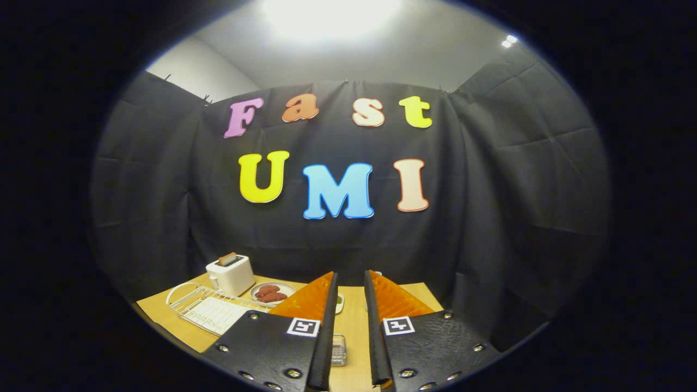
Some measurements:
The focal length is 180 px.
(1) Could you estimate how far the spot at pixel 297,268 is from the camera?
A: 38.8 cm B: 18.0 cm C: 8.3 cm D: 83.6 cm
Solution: D
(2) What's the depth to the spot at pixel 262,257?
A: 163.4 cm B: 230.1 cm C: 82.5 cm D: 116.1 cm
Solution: C
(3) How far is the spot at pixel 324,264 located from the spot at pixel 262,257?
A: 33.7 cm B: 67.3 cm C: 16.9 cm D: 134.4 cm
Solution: A
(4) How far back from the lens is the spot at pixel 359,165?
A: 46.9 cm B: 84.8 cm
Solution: B
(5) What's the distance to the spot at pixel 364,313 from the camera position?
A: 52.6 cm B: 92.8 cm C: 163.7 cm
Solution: A
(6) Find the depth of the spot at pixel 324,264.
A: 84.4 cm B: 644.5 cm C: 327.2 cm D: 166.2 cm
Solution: A
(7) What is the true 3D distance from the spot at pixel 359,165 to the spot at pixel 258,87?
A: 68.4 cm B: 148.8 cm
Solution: B
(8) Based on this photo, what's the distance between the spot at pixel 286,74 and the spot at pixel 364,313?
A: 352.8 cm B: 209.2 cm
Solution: B
